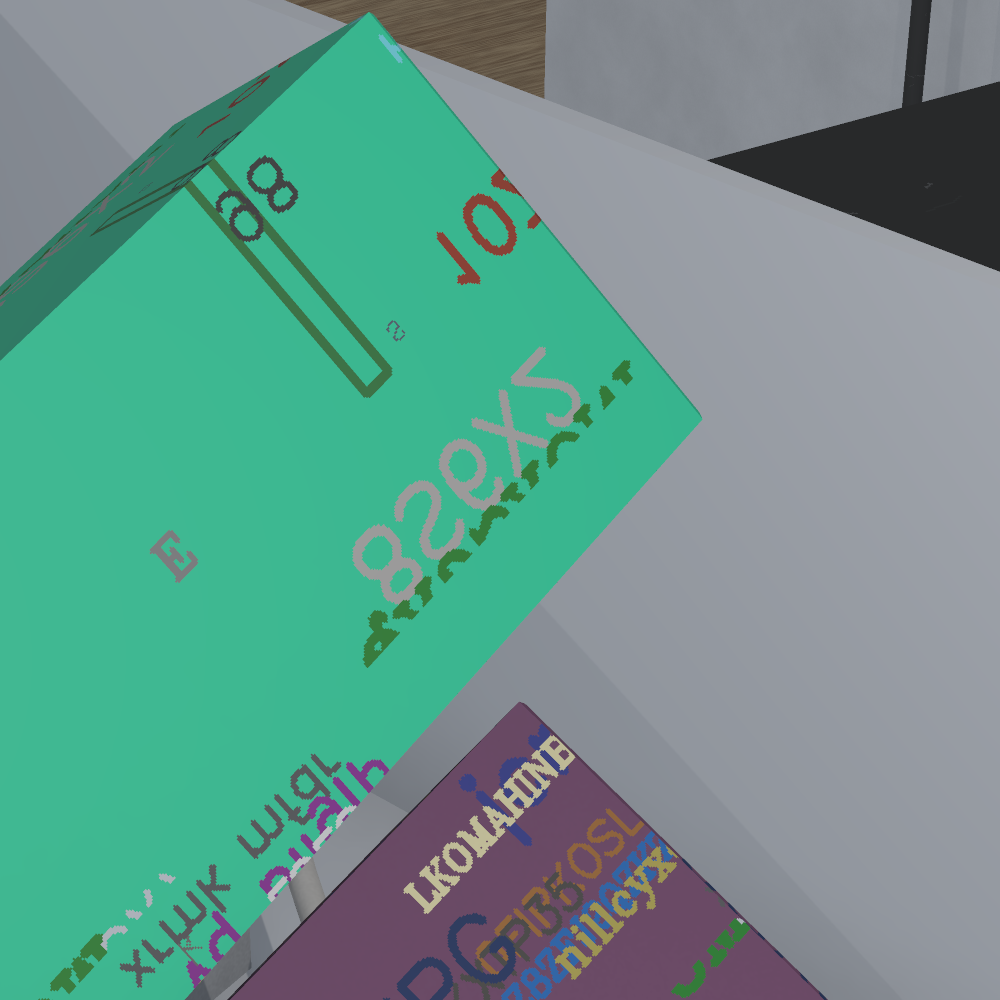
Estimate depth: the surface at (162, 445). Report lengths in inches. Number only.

15.9

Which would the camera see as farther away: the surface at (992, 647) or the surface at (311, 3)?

surface at (311, 3)

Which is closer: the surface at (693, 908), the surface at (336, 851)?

surface at (693, 908)

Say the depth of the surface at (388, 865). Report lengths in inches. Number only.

16.0

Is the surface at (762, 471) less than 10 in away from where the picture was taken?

no

